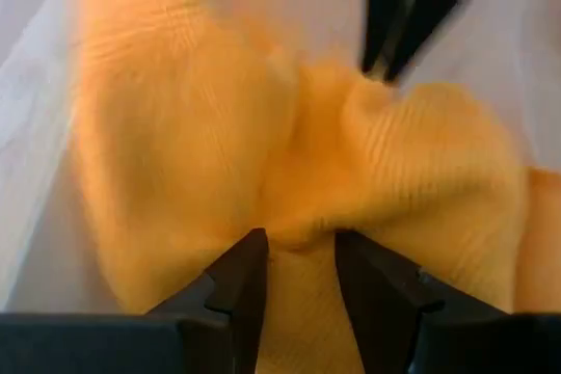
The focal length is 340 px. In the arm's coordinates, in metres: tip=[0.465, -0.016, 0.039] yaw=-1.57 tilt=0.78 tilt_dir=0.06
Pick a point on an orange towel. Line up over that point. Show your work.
Orange towel: at (296, 212)
Where the gripper would land: (299, 249)
Offset right in the image ≈ -0.001 m
Offset up in the image ≈ 0.010 m
Image right, in the arm's axes = (cos(yaw), sin(yaw)) = (cos(-1.57), sin(-1.57)) = (0.001, -1.000)
Image up, in the arm's axes = (-sin(yaw), cos(yaw)) = (1.000, 0.001)
Move = offset right × image right + offset up × image up = -0.001 × (0.001, -1.000) + 0.010 × (1.000, 0.001) = (0.010, 0.001) m
Goal = tip + move = (0.465, -0.016) + (0.010, 0.001) = (0.475, -0.015) m
Distance to move = √(0.010² + 0.001²) = 0.010 m
Lined up to begin with (within 0.02 m)? 0.010 < 0.02, so yes
